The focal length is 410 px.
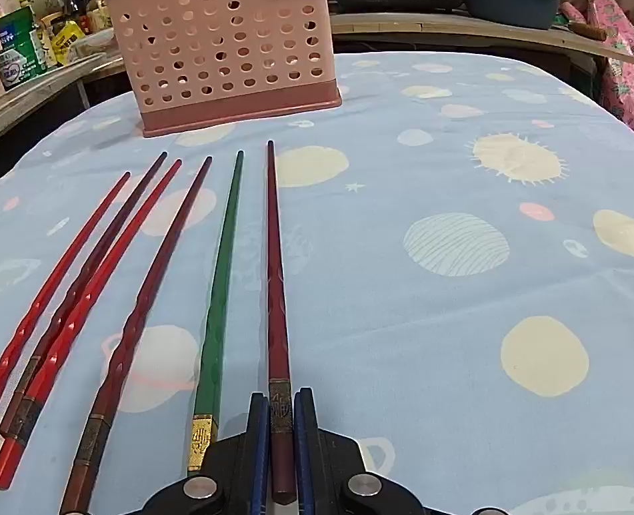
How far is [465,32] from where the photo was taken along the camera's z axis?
61.3cm

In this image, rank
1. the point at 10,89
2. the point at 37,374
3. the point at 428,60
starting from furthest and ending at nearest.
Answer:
the point at 10,89, the point at 428,60, the point at 37,374

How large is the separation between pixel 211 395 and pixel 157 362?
3.2cm

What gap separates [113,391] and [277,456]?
68 millimetres

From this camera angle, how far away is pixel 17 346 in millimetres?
154

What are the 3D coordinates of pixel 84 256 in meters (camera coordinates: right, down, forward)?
(-0.132, -0.003, 0.209)

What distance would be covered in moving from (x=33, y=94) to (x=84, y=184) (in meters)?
0.31

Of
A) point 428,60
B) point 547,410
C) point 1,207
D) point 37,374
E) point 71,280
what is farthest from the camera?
point 428,60

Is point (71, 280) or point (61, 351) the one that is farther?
point (71, 280)

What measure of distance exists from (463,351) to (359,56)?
496mm

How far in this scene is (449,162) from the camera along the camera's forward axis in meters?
0.24

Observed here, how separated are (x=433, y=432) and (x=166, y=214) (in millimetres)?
187

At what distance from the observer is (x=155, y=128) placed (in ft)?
1.16

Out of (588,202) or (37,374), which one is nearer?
(37,374)

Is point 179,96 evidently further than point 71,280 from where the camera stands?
Yes

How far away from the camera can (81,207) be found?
260 millimetres

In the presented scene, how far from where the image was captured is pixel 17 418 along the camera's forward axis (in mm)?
121

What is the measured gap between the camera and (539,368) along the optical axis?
12.5cm

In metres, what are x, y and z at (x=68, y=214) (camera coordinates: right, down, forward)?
(-0.175, -0.035, 0.255)

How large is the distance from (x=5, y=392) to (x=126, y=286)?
3.08 inches

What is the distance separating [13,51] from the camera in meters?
0.64

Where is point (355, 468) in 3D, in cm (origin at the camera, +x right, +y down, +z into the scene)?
(0.9, 4.4, 7.9)

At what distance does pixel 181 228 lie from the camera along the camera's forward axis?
0.703 feet
